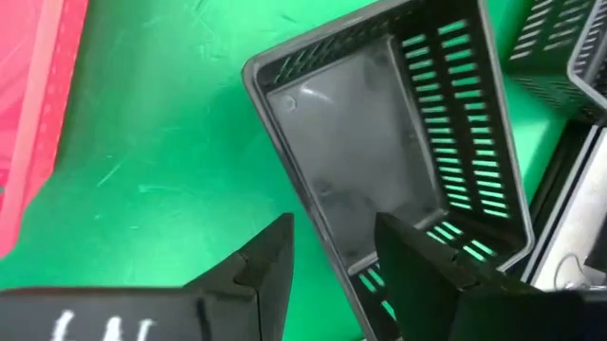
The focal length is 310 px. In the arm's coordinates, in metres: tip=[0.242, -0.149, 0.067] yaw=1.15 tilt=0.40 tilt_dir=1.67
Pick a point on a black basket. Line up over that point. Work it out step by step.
Black basket: at (560, 51)
Going straight down, the gripper lands at: (309, 206)
Gap right in the image ≈ 0.144 m
Gap up in the image ≈ 0.074 m
Image right, in the arm's axes = (cos(yaw), sin(yaw)) = (cos(1.15), sin(1.15)) = (0.408, 0.913)
Image up, in the arm's axes = (-sin(yaw), cos(yaw)) = (-0.913, 0.408)
Move = gap right × image right + gap up × image up = 0.144 × (0.408, 0.913) + 0.074 × (-0.913, 0.408) = (-0.009, 0.162) m
Target = tip + move = (0.242, -0.149) + (-0.009, 0.162) = (0.233, 0.013) m
Length of the move = √((-0.009)² + 0.162²) = 0.162 m
Lined up before moving (within 0.02 m)? 0.162 ≥ 0.02, so no
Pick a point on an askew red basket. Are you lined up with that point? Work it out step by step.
Askew red basket: at (41, 23)
Going straight down, the gripper lands at: (309, 206)
Gap right in the image ≈ -0.086 m
Gap up in the image ≈ 0.065 m
Image right, in the arm's axes = (cos(yaw), sin(yaw)) = (cos(1.15), sin(1.15)) = (0.408, 0.913)
Image up, in the arm's axes = (-sin(yaw), cos(yaw)) = (-0.913, 0.408)
Move = gap right × image right + gap up × image up = -0.086 × (0.408, 0.913) + 0.065 × (-0.913, 0.408) = (-0.094, -0.052) m
Target = tip + move = (0.242, -0.149) + (-0.094, -0.052) = (0.148, -0.201) m
Length of the move = √((-0.094)² + (-0.052)²) = 0.107 m
Lined up (within 0.02 m)? 0.107 ≥ 0.02, so no
